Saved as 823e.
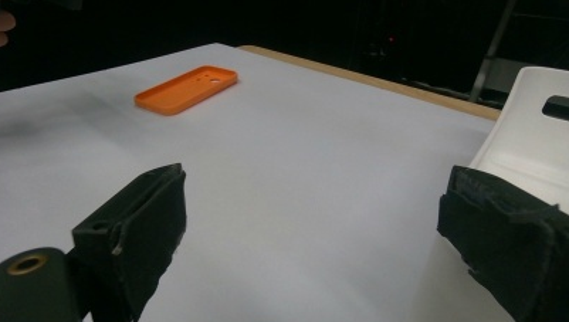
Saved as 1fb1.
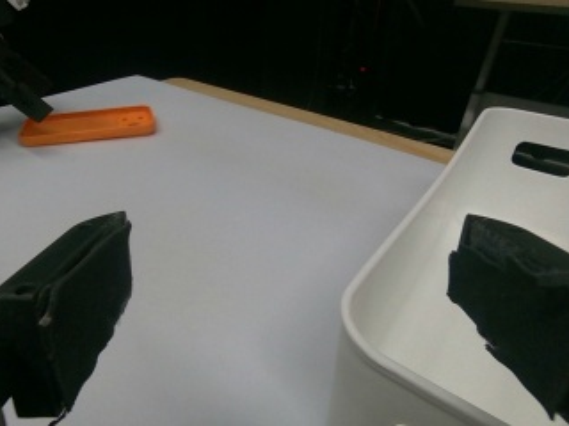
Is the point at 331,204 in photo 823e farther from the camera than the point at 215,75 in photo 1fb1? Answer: No.
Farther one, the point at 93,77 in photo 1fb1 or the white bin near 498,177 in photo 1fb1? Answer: The point at 93,77 in photo 1fb1.
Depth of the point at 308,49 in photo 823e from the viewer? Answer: 164.4 centimetres.
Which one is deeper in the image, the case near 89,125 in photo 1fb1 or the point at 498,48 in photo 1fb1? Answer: The point at 498,48 in photo 1fb1.
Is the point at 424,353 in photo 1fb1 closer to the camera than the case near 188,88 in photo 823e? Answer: Yes.
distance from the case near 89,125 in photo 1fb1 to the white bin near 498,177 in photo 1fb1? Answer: 44.3 centimetres.
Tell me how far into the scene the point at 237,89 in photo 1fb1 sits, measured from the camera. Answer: 169.0 centimetres.
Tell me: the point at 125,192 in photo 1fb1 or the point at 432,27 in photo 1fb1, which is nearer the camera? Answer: The point at 125,192 in photo 1fb1.
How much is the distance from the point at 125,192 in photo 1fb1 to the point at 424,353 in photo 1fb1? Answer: 27.3 centimetres.
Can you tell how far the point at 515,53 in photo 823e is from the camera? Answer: 147.9 centimetres.
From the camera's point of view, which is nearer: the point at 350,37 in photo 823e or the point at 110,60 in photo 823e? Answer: The point at 110,60 in photo 823e.
